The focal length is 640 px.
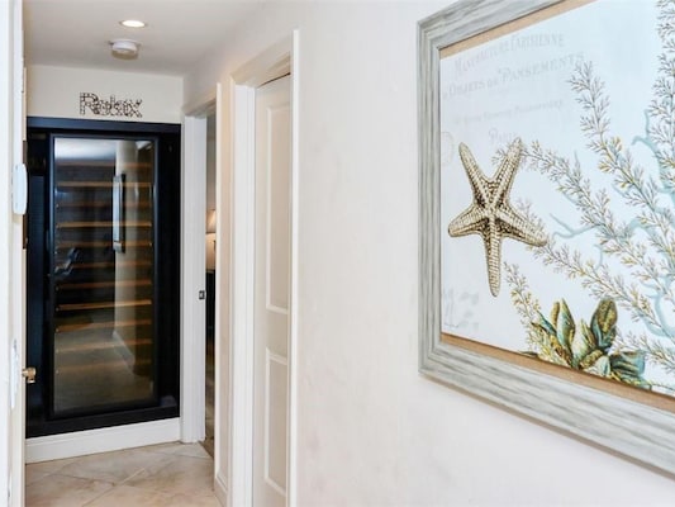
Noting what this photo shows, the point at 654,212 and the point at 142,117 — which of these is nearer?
the point at 654,212

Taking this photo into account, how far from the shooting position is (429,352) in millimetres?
1532

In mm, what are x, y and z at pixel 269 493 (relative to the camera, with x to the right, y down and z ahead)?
(-311, 1092, 2929)

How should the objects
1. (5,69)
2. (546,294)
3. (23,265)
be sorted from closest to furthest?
(5,69)
(546,294)
(23,265)

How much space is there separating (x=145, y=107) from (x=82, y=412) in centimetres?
201

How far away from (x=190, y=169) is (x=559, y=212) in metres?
3.35

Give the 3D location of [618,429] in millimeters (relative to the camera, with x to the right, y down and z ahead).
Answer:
(457, 285, 1038)

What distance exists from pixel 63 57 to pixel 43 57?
123mm

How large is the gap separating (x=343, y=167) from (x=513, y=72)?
0.81m

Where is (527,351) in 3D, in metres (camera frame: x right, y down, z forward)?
(0.37, 0.19, 1.23)

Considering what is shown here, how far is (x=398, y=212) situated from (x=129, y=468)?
9.69 feet

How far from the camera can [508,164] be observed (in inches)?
49.9

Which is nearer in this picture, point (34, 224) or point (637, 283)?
point (637, 283)

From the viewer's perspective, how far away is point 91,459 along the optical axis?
4027mm

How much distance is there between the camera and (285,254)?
2724 millimetres

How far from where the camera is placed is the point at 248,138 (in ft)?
10.1

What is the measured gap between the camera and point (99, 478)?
3720 millimetres

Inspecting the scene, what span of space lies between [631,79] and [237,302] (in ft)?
7.69

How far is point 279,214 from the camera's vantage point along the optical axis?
2781 mm

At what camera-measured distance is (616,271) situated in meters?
1.04

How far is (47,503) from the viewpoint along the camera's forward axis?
3.38 m

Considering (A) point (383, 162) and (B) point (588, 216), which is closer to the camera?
(B) point (588, 216)

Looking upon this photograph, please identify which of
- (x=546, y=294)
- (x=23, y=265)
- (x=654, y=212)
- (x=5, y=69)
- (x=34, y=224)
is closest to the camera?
(x=5, y=69)
